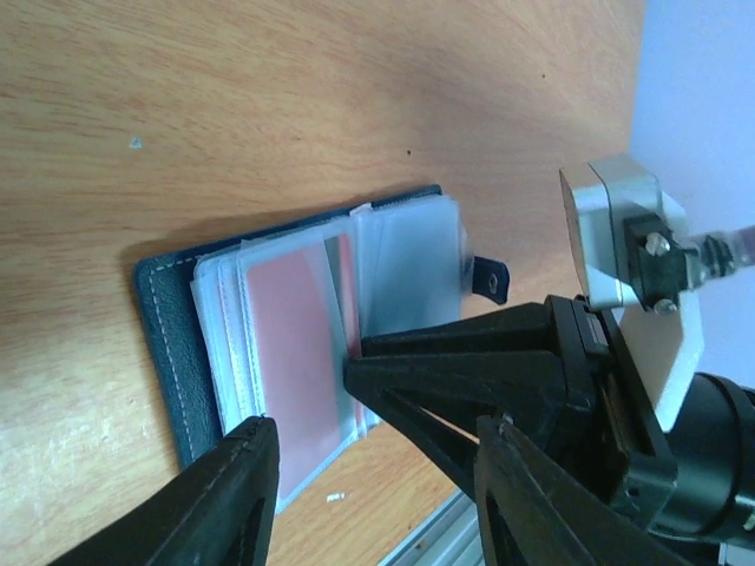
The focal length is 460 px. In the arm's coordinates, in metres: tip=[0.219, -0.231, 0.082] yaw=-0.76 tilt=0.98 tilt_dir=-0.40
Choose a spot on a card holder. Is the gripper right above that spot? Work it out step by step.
Card holder: pixel (163, 276)
Where the gripper would land: (193, 373)
Offset right in the image ≈ -0.006 m
Offset up in the image ≈ 0.028 m
Image right, in the arm's axes = (cos(yaw), sin(yaw)) = (cos(-0.76), sin(-0.76)) = (0.725, -0.689)
Image up, in the arm's axes = (-sin(yaw), cos(yaw)) = (0.689, 0.725)
Move = offset right × image right + offset up × image up = -0.006 × (0.725, -0.689) + 0.028 × (0.689, 0.725) = (0.015, 0.024) m
New position = tip + move = (0.219, -0.231) + (0.015, 0.024) = (0.234, -0.207) m
Length of the move = √(0.015² + 0.024²) = 0.028 m
Lined up (within 0.02 m)? 0.028 ≥ 0.02, so no
